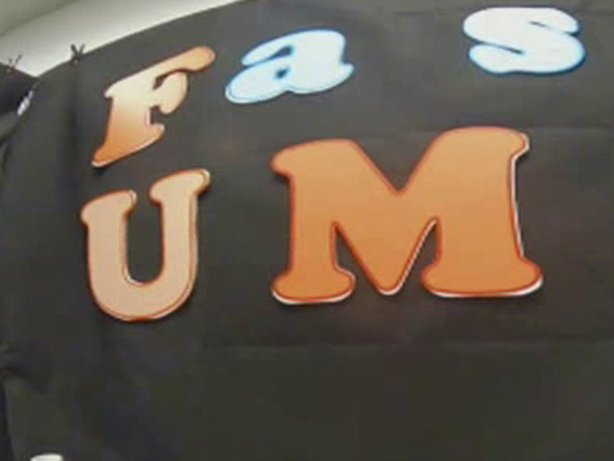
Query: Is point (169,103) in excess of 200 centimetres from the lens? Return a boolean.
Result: False
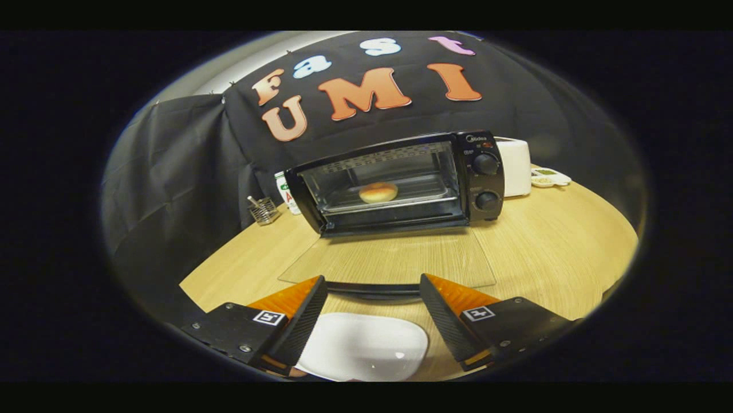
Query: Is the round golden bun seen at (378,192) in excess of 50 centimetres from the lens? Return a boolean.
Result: False
